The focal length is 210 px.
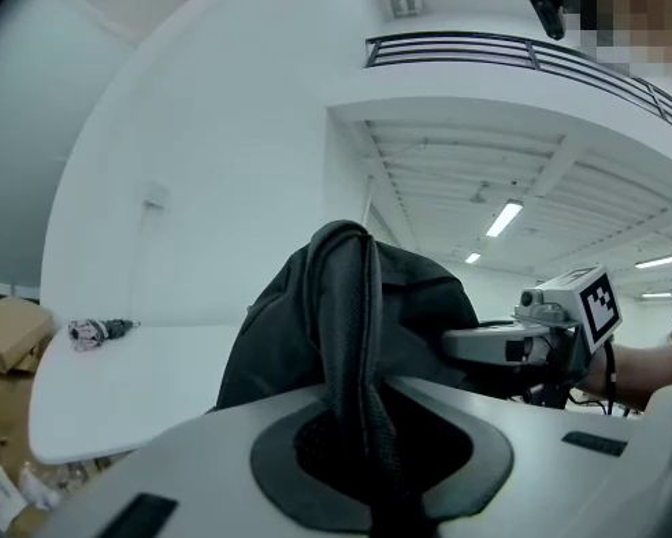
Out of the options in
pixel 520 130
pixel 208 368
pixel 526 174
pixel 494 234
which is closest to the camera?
pixel 208 368

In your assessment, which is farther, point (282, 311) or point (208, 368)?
point (208, 368)

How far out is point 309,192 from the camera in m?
1.550

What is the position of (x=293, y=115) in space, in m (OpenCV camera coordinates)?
(-0.305, -0.996, 1.204)

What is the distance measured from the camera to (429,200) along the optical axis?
303.2 cm

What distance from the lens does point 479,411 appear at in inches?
2.20

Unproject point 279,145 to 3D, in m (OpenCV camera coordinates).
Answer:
(-0.360, -0.751, 1.183)

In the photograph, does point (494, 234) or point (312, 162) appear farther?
point (494, 234)

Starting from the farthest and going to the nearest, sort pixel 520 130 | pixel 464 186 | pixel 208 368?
1. pixel 464 186
2. pixel 520 130
3. pixel 208 368

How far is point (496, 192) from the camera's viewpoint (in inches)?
85.04

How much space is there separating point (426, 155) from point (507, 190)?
3.891ft

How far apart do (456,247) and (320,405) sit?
5140 mm

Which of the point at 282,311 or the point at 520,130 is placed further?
the point at 520,130

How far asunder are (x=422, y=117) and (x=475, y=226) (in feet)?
9.322

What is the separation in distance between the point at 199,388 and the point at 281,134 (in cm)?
140.9

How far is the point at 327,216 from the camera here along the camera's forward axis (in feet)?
6.074

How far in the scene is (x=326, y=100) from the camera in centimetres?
143.9

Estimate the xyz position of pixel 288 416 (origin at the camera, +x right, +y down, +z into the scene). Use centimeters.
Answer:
(-2.0, 5.7, 7.0)

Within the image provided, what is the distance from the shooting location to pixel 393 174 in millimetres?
2654

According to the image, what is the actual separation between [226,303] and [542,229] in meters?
4.264

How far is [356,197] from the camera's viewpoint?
7.633 feet

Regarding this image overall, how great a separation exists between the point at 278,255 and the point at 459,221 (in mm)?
3383

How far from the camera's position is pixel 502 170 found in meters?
1.736
